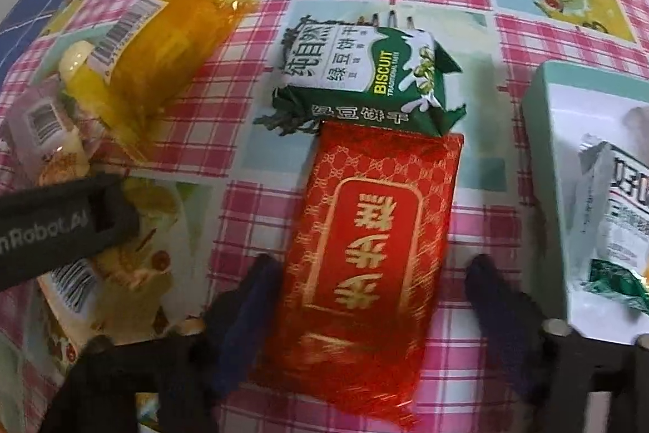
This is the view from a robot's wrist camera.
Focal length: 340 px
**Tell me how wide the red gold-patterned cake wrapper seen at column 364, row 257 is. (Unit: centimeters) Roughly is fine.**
5 cm

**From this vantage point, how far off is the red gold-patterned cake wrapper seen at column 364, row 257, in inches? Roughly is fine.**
4 in

